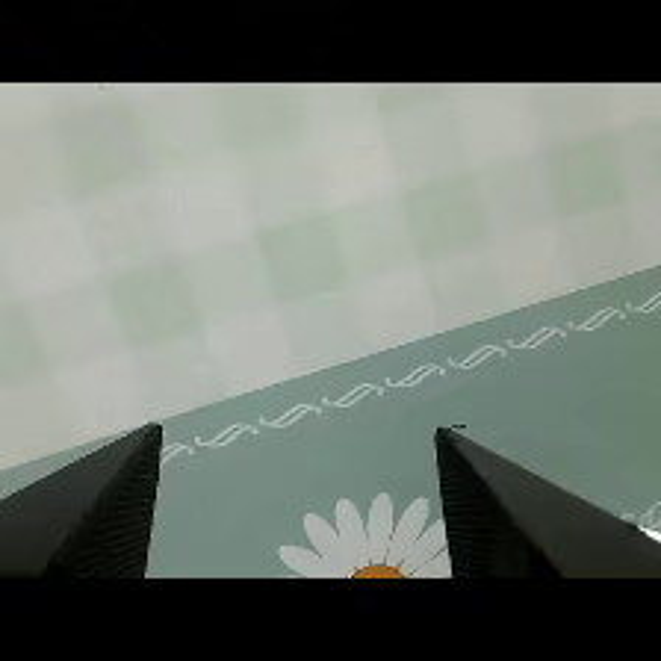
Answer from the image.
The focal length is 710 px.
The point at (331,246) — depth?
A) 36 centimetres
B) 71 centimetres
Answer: A
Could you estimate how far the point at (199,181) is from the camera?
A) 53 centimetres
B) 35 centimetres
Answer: B
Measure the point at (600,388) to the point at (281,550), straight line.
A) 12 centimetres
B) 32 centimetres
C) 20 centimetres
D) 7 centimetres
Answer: C
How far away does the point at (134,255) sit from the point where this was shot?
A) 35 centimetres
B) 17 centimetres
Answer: A
